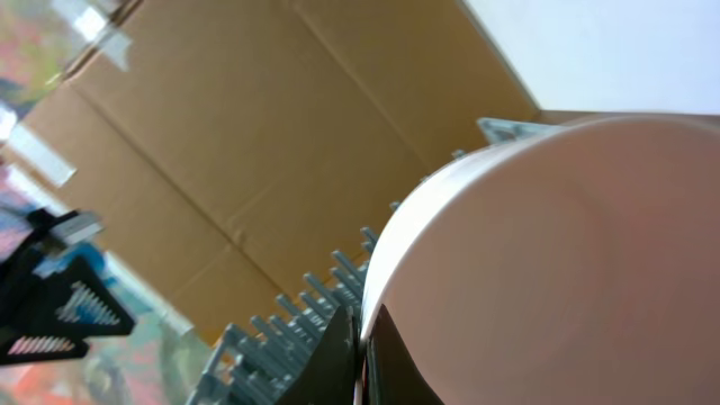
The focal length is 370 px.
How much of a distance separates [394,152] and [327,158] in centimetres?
12.4

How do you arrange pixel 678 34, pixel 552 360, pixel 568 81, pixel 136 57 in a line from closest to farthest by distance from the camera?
1. pixel 552 360
2. pixel 678 34
3. pixel 568 81
4. pixel 136 57

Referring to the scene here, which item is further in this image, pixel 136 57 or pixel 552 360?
pixel 136 57

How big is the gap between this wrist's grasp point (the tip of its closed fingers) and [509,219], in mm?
68

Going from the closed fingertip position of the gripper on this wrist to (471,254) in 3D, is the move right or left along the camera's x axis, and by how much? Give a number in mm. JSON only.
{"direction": "right", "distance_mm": 41}

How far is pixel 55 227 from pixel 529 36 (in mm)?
619

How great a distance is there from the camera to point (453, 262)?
127 mm

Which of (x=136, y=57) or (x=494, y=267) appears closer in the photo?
(x=494, y=267)

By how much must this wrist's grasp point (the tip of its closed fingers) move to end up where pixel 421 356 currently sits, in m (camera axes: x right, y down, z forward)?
(0.023, 0.019, 0.032)

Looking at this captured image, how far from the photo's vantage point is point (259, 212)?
28.07 inches

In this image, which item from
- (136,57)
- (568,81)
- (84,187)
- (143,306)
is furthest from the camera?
(143,306)

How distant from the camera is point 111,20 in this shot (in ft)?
2.033

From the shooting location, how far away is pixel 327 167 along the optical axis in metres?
0.690

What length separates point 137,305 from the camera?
76.6 cm

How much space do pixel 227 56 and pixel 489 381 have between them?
2.151 feet

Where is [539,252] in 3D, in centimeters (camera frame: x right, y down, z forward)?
(6.6, 1.9, 13.1)

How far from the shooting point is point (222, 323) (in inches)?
30.63

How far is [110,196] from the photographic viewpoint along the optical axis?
70.3cm

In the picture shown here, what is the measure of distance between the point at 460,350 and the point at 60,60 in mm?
812

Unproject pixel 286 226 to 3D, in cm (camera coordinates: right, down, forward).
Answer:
(-13.9, 5.1, 72.1)

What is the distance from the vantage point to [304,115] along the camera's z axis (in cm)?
66.4

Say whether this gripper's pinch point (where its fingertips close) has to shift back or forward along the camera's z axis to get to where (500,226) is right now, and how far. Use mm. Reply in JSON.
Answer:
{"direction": "forward", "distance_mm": 32}

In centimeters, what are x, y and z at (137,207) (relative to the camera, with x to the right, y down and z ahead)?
(-42.8, 1.3, 70.9)

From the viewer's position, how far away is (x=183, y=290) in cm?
75.7

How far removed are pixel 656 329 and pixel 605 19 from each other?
37.6 centimetres

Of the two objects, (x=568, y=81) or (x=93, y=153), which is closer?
(x=568, y=81)

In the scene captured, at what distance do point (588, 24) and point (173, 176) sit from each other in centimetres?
69.0
